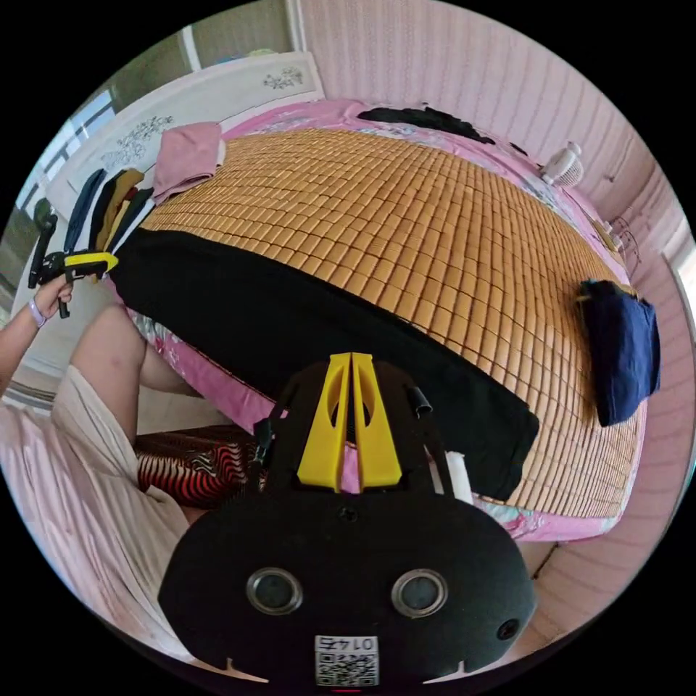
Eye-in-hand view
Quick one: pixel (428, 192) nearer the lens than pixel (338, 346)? no
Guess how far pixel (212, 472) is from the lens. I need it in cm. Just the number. 26.0
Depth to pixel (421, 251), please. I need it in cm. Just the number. 26.6
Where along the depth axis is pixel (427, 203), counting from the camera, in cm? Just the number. 30.7
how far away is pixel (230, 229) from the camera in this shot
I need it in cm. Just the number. 29.0
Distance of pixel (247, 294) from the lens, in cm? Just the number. 24.3
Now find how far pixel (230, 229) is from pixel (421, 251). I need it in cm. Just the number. 33.1
